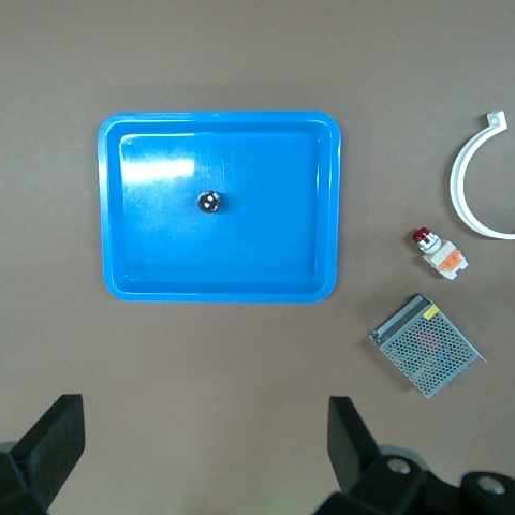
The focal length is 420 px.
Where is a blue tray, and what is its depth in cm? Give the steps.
Pixel: (265, 165)
Endpoints: (101, 207), (338, 207)
Apparent span = 338 − 101 = 237 px
Real span ≈ 33.3 cm
Depth = focal length × real span / apparent span = 420 × 33.3 / 237 = 59.0 cm
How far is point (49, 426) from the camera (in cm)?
12.5
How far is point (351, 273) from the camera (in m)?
0.615
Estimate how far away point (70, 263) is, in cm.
62.7
